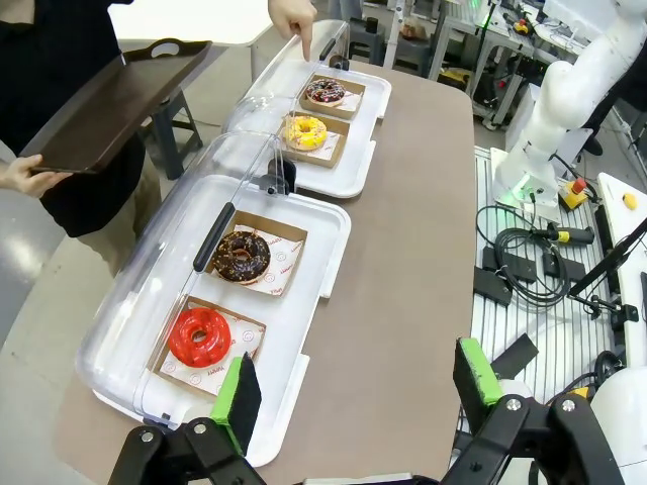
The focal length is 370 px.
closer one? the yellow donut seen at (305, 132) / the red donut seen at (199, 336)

red donut

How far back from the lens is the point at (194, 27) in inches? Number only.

44.5

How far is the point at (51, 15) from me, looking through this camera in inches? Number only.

16.0

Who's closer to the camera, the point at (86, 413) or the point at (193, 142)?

point at (86, 413)

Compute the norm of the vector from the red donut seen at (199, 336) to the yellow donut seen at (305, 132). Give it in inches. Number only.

18.3

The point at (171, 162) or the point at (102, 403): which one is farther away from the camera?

point at (171, 162)

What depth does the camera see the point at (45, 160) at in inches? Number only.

18.0

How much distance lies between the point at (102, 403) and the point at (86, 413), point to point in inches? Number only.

1.4

